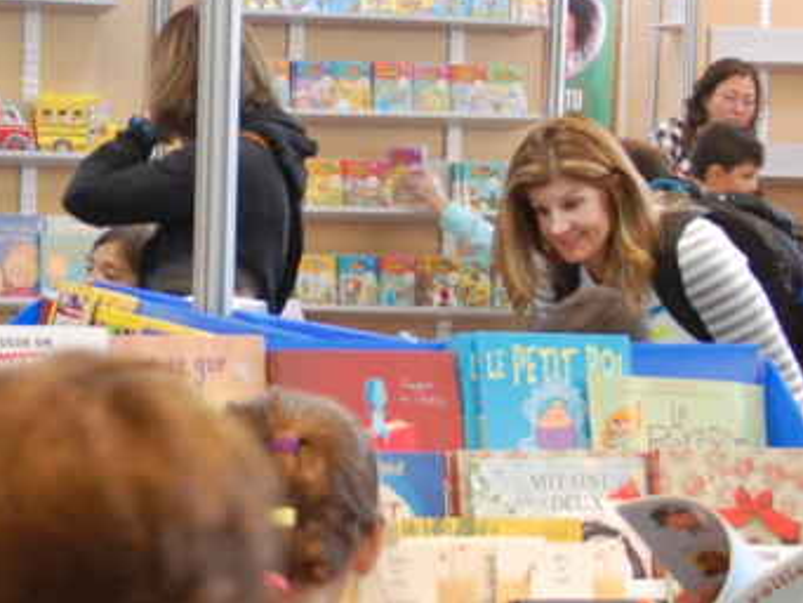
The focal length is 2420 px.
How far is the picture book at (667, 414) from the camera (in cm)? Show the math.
Edge pixels: (589, 414), (765, 414)
Physical size ~ 27.0 cm
Size in pixels = 765 - 589 = 176 px
Depth = focal length * physical size / size in pixels = 2420 * 27.0 / 176 = 371.2 cm
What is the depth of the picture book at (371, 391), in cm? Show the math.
Edge pixels: (269, 381), (460, 381)
Physical size ~ 28.4 cm
Size in pixels = 460 - 269 = 191 px
Depth = focal length * physical size / size in pixels = 2420 * 28.4 / 191 = 359.8 cm
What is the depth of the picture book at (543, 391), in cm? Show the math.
Edge pixels: (450, 346), (632, 354)
Physical size ~ 27.2 cm
Size in pixels = sqrt((632 - 450)**2 + (354 - 346)**2) = 182 px
Depth = focal length * physical size / size in pixels = 2420 * 27.2 / 182 = 361.7 cm
